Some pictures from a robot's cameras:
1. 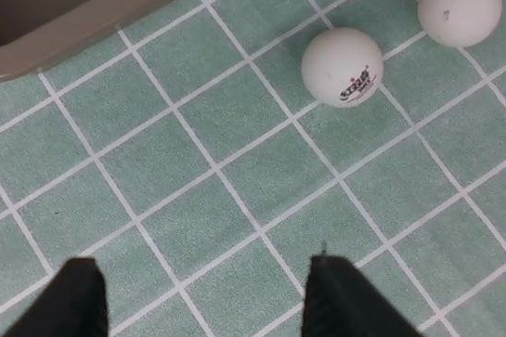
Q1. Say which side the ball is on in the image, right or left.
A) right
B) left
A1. A

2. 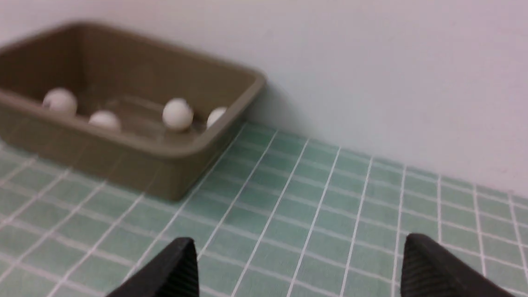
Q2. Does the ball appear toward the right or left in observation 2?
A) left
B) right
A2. A

